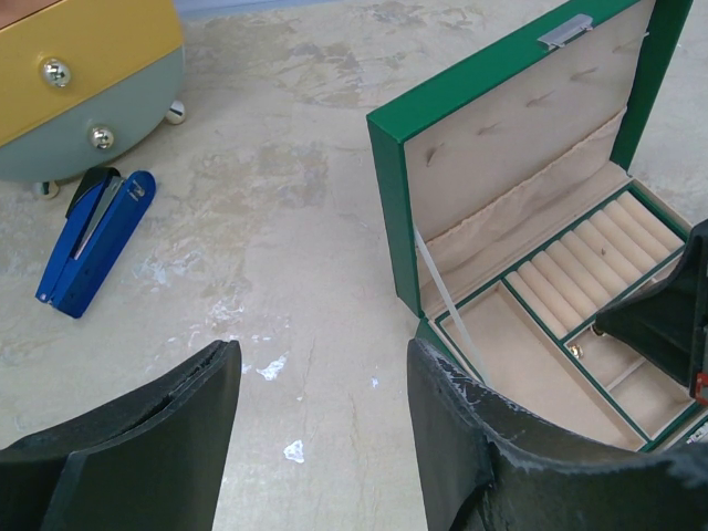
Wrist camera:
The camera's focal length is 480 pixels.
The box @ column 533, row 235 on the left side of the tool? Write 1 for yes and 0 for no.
0

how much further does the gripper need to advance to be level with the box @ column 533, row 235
About 7.8 inches

